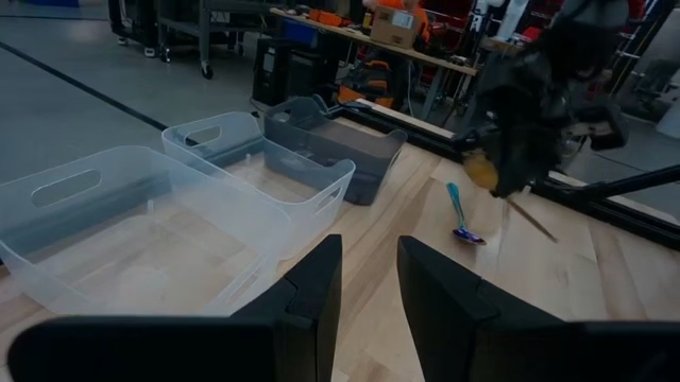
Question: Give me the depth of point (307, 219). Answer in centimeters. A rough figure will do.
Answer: 36 centimeters.

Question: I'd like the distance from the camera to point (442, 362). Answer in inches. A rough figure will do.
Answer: 3 inches.

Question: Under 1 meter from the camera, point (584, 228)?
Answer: Yes.

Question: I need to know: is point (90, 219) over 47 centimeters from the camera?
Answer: No.

